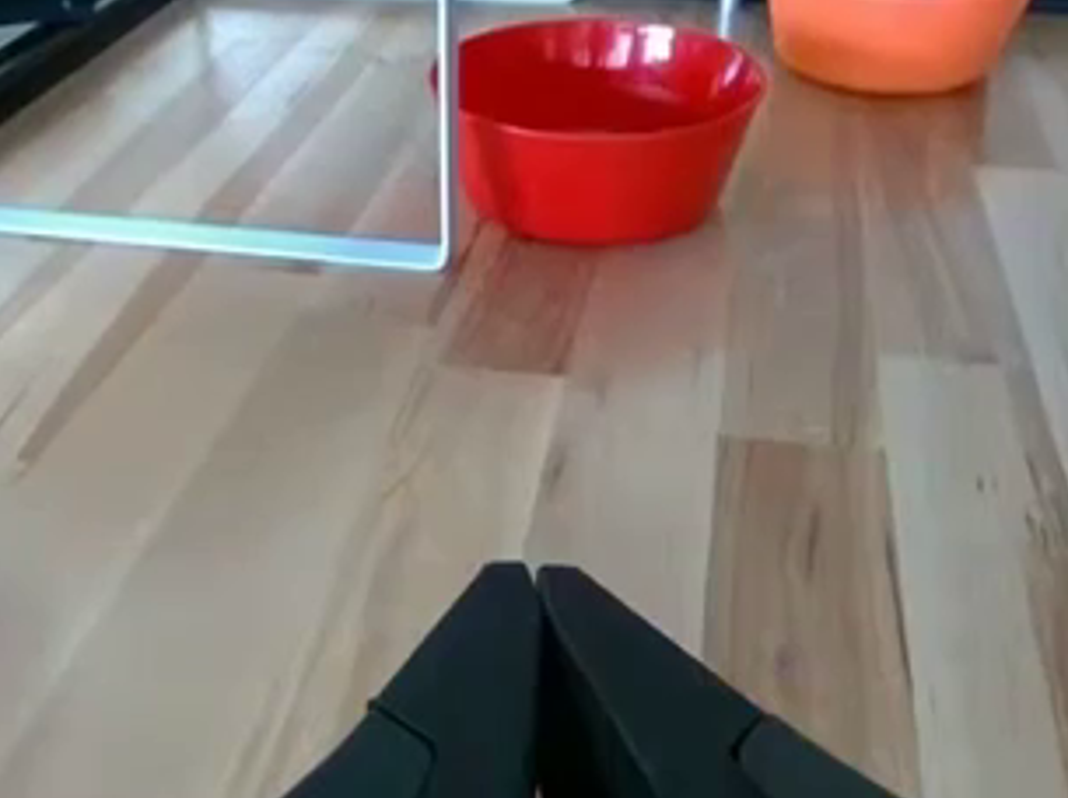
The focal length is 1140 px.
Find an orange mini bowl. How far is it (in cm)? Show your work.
Position in the image: (852, 12)
Edges: (772, 10), (1024, 10)
Apparent size = 1024 - 772 = 252 px
Real size ≈ 10.2 cm
Depth = focal length · real size / apparent size = 1140 · 10.2 / 252 = 46.1 cm
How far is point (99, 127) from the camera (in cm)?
48.6
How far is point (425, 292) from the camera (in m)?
0.369
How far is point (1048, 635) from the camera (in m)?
0.244
